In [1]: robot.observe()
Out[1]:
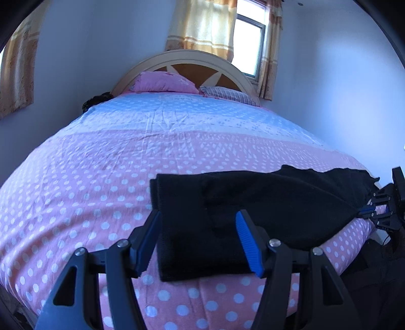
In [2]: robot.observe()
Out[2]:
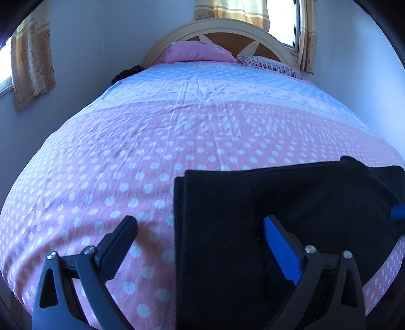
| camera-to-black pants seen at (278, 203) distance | 0.11 m |
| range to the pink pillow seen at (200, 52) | 1.02 m |
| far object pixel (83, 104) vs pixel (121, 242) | Pixel (83, 104) |
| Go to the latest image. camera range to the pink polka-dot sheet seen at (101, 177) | 0.15 m |
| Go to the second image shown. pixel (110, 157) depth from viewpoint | 0.17 m |
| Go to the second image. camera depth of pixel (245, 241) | 0.09 m |
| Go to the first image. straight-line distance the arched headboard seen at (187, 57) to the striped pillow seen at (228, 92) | 0.67 m |
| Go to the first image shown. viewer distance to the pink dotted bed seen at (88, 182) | 0.19 m |
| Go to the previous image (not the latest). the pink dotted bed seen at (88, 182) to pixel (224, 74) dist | 2.00 m |
